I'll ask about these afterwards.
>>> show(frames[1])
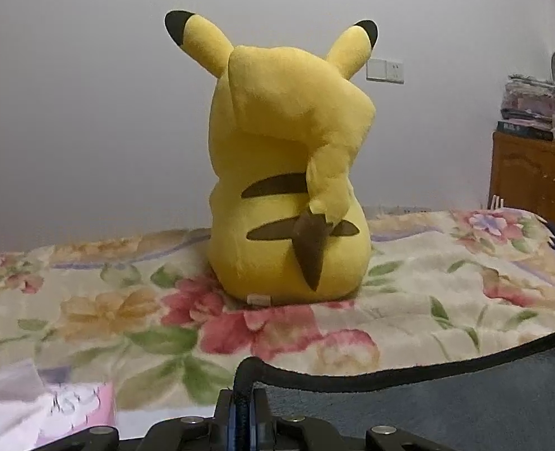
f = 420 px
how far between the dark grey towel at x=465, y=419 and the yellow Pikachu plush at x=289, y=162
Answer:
396 millimetres
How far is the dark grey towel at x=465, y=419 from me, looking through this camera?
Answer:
201 millimetres
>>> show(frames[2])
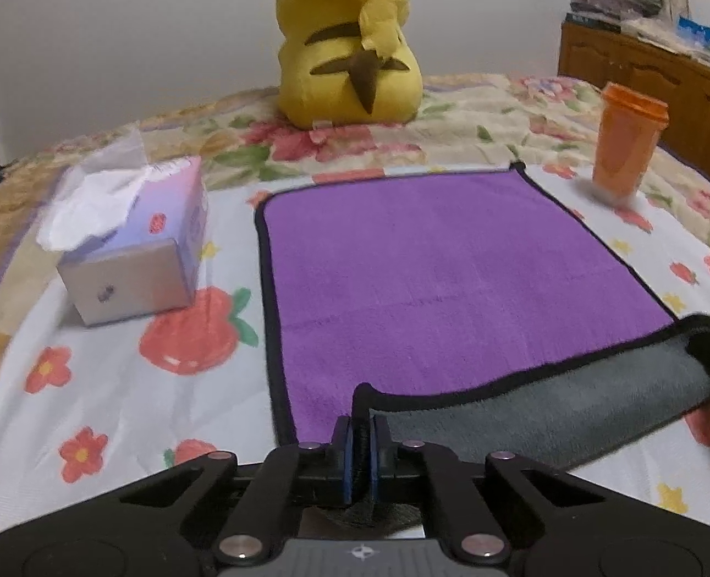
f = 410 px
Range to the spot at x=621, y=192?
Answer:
383 millimetres
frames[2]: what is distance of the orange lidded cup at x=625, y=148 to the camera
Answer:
353 millimetres
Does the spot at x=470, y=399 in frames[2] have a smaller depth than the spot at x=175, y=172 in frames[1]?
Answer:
yes
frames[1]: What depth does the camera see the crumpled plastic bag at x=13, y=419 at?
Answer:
200 millimetres
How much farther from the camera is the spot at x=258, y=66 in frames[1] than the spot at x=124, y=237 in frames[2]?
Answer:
252 millimetres
